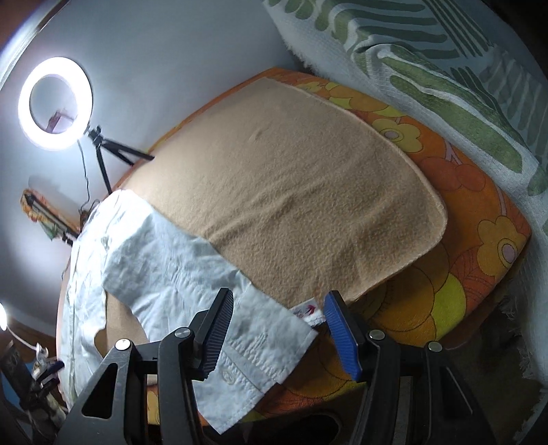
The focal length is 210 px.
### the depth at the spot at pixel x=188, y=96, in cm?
Roughly 44.6 centimetres from the viewpoint.

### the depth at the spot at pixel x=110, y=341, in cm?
Roughly 19.3 centimetres from the viewpoint.

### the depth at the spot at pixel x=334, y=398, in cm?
Roughly 9.0 centimetres from the viewpoint.

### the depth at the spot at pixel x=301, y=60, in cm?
Roughly 35.2 centimetres from the viewpoint.

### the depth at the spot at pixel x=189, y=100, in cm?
Roughly 45.8 centimetres from the viewpoint.

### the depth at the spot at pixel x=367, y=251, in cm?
Roughly 12.1 centimetres from the viewpoint.

